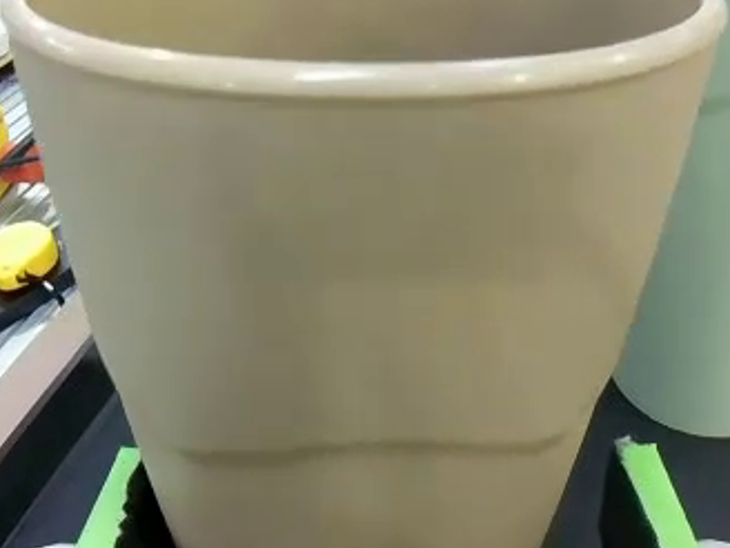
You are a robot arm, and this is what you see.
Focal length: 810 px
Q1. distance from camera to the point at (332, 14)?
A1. 4.8 inches.

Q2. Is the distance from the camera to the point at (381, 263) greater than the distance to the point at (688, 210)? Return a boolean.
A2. False

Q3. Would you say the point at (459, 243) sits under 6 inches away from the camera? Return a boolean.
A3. True

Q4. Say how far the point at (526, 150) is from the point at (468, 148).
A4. 0.2 inches.

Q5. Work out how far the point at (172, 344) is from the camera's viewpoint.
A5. 3.0 inches.

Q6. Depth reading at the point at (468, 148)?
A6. 2.3 inches.

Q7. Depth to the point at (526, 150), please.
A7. 2.4 inches.

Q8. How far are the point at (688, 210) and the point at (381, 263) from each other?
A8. 5.4 inches.

